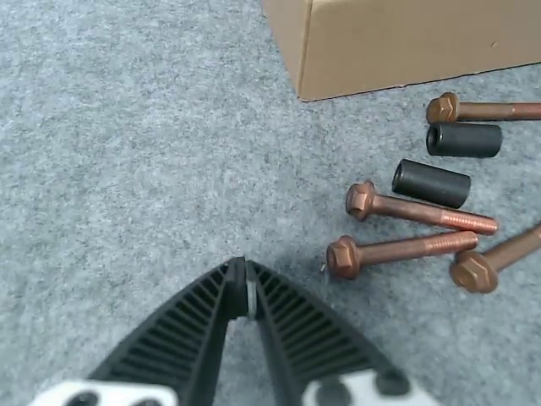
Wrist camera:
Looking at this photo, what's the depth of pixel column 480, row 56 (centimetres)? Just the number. 23.3
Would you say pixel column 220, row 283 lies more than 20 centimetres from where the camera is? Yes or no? No.
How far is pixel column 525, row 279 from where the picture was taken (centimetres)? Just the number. 18.5
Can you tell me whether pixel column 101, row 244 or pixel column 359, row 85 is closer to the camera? pixel column 101, row 244
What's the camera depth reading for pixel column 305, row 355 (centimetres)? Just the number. 8.8
